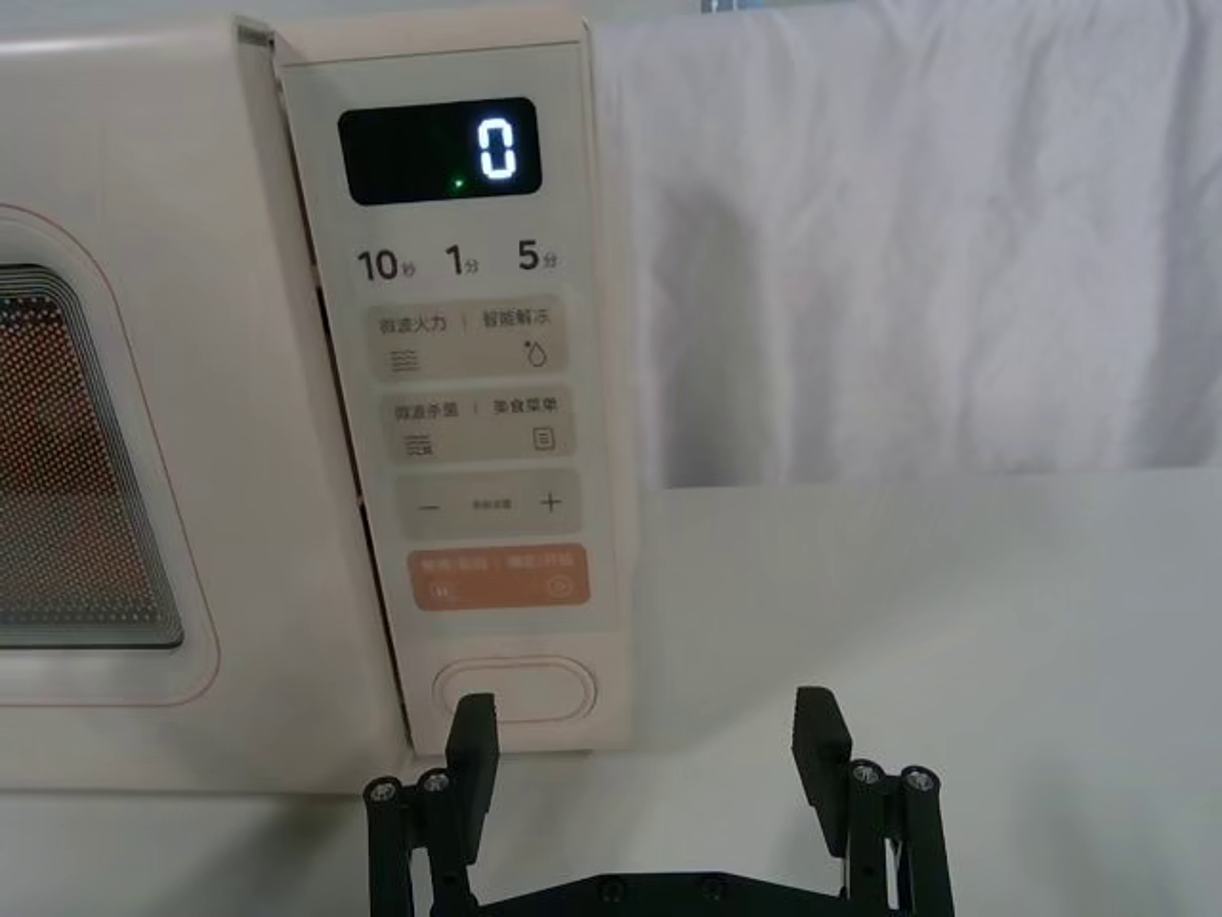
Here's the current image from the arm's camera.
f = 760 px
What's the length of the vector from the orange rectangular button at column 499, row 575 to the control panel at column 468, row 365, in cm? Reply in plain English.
Going straight from the orange rectangular button at column 499, row 575 to the control panel at column 468, row 365 covers 7.1 centimetres.
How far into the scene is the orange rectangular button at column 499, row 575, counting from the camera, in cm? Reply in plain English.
The camera sees the orange rectangular button at column 499, row 575 at a depth of 24.8 centimetres.
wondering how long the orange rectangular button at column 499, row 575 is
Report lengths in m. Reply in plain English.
The actual length of the orange rectangular button at column 499, row 575 is close to 0.058 metres.
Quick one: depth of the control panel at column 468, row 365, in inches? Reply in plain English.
Looking through the camera, the control panel at column 468, row 365 is about 8.7 inches away.
